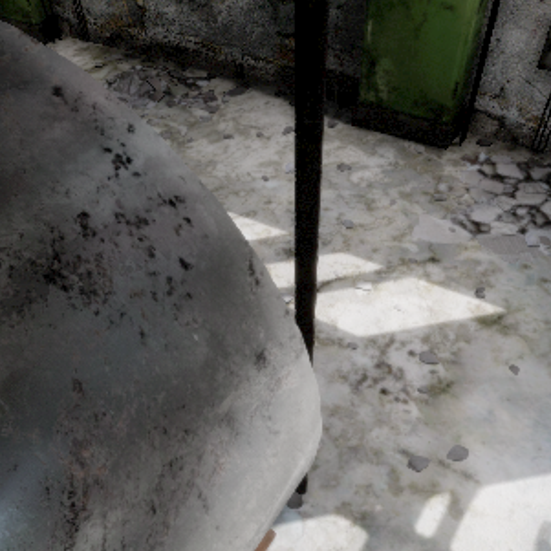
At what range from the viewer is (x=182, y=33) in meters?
10.5

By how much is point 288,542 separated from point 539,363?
306 cm

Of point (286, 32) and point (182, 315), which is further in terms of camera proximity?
point (286, 32)

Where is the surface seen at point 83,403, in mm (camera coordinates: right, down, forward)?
(-655, 439, 1897)

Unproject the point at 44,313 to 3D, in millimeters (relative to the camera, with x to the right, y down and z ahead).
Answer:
(-775, 137, 1913)

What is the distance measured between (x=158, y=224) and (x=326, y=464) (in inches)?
136

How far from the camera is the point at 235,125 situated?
933 cm

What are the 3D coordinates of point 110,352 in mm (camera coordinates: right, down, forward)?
(-583, 278, 2006)

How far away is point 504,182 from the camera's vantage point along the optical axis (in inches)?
315

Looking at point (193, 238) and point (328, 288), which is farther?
point (328, 288)

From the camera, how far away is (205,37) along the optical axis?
10.3 m

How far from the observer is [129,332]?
6.80 feet

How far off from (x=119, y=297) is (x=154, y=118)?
26.3ft

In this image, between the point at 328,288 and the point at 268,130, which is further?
the point at 268,130

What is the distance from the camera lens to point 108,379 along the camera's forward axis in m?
1.98

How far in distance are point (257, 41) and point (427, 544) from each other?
7.90 metres

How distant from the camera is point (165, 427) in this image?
2101mm

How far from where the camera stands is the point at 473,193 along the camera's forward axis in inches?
309

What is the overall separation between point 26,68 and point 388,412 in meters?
4.22

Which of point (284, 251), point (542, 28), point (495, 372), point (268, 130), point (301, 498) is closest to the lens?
point (301, 498)

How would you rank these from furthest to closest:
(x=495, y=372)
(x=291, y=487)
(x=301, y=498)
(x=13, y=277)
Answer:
(x=495, y=372) > (x=301, y=498) > (x=291, y=487) > (x=13, y=277)

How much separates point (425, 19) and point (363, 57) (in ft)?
3.10

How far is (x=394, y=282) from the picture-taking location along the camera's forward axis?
673 cm
